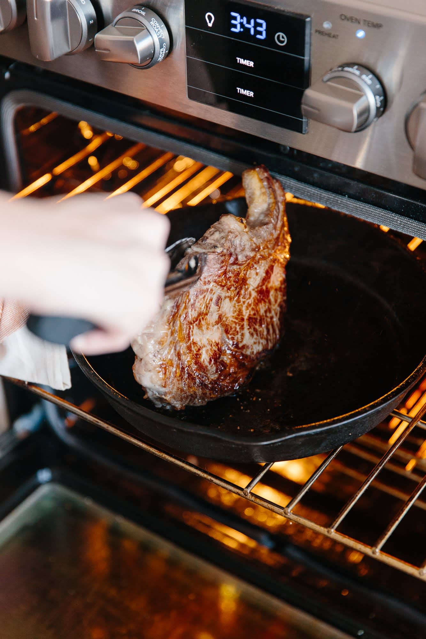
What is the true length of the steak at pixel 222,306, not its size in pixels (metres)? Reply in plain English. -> Roughly 0.210 meters at its longest.
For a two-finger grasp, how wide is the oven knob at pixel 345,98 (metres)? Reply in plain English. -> Roughly 0.057 meters.
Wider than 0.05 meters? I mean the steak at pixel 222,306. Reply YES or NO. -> YES
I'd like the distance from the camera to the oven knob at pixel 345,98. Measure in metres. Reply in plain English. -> It's roughly 0.638 meters from the lens.
